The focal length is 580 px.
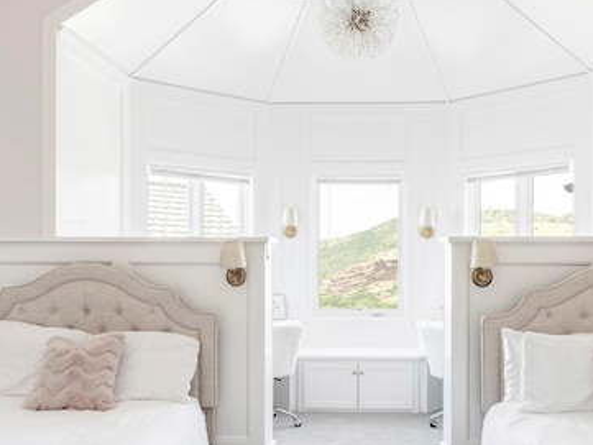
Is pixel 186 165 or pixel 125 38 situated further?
pixel 186 165

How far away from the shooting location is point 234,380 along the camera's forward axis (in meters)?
3.08

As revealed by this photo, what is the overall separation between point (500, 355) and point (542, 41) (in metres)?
2.43

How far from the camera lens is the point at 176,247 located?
3188 millimetres

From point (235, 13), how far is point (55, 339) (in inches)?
103

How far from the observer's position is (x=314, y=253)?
506 centimetres

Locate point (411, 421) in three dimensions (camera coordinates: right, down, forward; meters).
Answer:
(0.84, 1.46, 4.13)

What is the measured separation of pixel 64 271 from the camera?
320cm

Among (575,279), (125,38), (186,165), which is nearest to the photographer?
(575,279)

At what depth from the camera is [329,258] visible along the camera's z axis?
5138 millimetres

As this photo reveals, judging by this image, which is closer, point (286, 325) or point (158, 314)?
point (158, 314)

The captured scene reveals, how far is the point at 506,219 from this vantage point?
188 inches

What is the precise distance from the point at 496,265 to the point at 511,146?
6.38 ft

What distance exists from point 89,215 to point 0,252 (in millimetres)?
728

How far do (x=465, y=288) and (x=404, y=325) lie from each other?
2019 millimetres

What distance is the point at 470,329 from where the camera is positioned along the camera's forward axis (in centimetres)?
297

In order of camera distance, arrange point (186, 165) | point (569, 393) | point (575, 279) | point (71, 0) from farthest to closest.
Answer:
1. point (186, 165)
2. point (71, 0)
3. point (575, 279)
4. point (569, 393)

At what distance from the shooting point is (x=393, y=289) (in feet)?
16.6

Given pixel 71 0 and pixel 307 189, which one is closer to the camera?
pixel 71 0

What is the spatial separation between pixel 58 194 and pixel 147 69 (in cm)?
153

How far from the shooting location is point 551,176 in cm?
453

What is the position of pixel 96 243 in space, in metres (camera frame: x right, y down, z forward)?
(-1.09, 0.12, 3.27)

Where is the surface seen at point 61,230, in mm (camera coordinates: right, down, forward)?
(-1358, 54, 3482)
